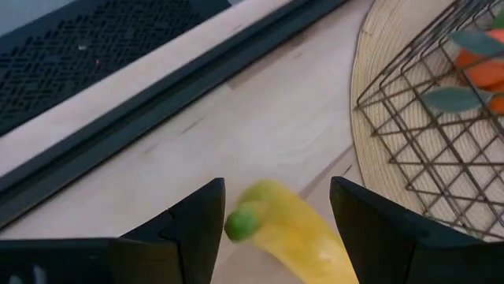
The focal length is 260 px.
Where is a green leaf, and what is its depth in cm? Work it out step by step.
Location: (475, 40)
Opposite edges: (472, 52), (482, 32)
Size in pixels = sqrt((482 - 472)**2 + (52 - 32)**2) = 22 px
True size ~ 1.7 cm
Distance from the camera = focal length * true size / size in pixels = 260 * 1.7 / 22 = 20.1 cm
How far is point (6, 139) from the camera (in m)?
0.141
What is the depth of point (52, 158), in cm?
14.0
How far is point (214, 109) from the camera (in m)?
0.180
